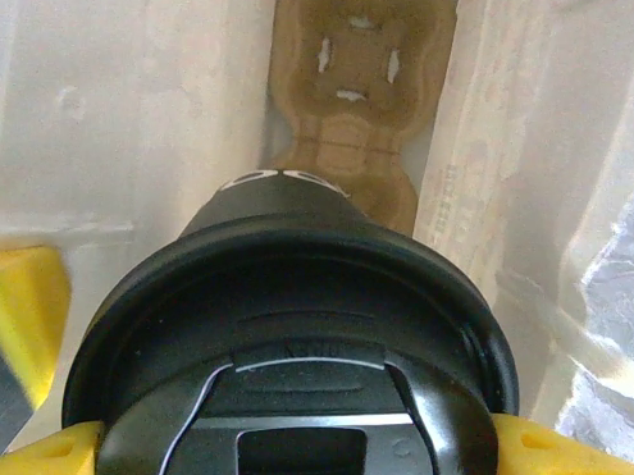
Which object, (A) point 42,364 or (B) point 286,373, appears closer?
(B) point 286,373

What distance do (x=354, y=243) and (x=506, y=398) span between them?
43 mm

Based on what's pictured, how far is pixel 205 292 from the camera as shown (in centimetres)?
8.2

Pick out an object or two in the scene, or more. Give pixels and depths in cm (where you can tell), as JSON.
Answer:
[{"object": "takeout coffee", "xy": [284, 378], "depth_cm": 7.2}, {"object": "brown cup tray", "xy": [359, 45]}]

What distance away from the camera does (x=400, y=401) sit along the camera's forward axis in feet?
0.25

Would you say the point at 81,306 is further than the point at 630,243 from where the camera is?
No

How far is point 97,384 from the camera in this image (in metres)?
0.09

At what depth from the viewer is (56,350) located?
0.383 ft

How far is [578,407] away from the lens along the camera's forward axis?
375mm

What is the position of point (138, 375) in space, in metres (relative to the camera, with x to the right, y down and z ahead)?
(-0.028, 0.022, 0.076)

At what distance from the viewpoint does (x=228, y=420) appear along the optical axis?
0.07 meters

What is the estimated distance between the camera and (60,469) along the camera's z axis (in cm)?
7.1

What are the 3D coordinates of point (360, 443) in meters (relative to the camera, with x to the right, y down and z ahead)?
(0.007, 0.032, 0.077)

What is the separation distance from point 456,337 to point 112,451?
0.06m

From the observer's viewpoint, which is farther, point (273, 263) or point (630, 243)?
point (630, 243)

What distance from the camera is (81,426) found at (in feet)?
0.28

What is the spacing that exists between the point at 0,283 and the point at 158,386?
54mm

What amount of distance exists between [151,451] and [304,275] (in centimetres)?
3.6
